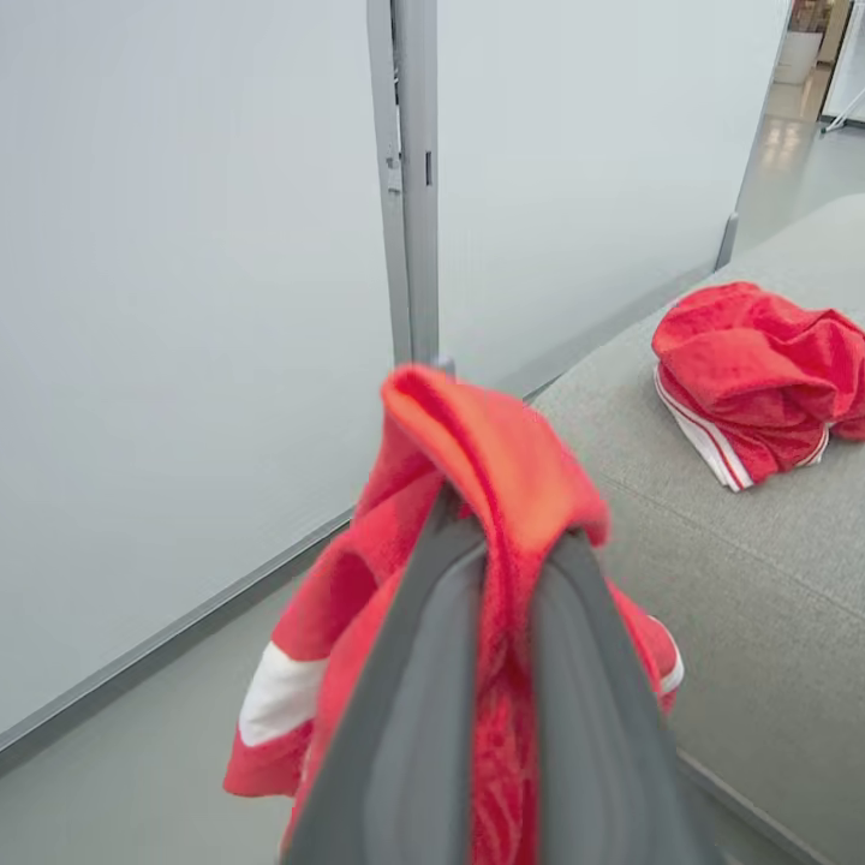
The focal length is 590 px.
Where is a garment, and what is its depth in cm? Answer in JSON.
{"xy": [775, 376], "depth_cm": 40.5}
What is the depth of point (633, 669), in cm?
6.8
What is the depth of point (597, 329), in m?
1.115
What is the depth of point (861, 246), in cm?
86.1
